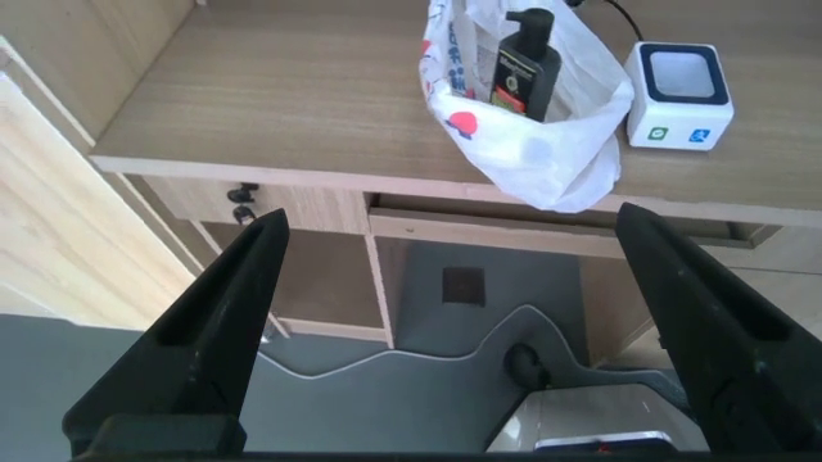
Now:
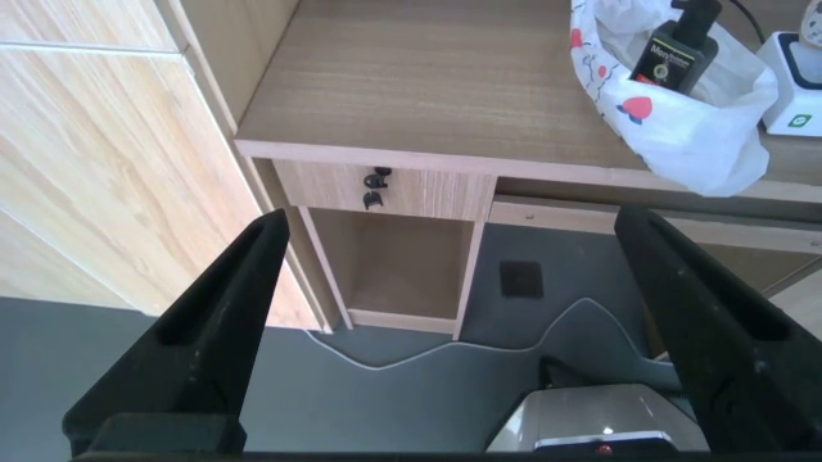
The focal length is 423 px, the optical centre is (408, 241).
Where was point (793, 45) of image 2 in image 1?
[655, 56]
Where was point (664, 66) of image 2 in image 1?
[513, 78]
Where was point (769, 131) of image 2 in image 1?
[632, 144]
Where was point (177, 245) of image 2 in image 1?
[79, 257]
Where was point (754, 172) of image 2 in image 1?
[599, 187]
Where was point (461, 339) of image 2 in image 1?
[397, 347]
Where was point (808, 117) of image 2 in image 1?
[665, 130]
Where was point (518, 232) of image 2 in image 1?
hidden
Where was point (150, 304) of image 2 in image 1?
[74, 313]
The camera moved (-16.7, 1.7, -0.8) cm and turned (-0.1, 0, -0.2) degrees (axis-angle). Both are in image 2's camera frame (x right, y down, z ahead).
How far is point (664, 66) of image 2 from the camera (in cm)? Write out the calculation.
Same point in image 1: (513, 78)
Lens distortion: small
Corrected for the turn = (513, 78) rotated by (0.1, 0, 0.2) degrees = (514, 78)
Parallax in x = 514 - 664 = -150 px
Pixels from centre = 514 - 408 = 106 px
Depth = (focal length * move right - pixels from centre * move ahead) / parallax = (423 * (-16.7) - 106 * (-0.8)) / (-150) = (-7064.1 - (-84.8)) / (-150) = -6979.3 / (-150) = 46.5 cm
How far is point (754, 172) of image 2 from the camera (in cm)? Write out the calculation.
Same point in image 1: (599, 187)
Lens distortion: small
Corrected for the turn = (599, 187) rotated by (0.1, 0, 0.2) degrees = (599, 187)
Parallax in x = 599 - 754 = -155 px
Pixels from centre = 599 - 408 = 191 px
Depth = (focal length * move right - pixels from centre * move ahead) / parallax = (423 * (-16.7) - 191 * (-0.8)) / (-155) = (-7064.1 - (-152.8)) / (-155) = -6911.3 / (-155) = 44.6 cm
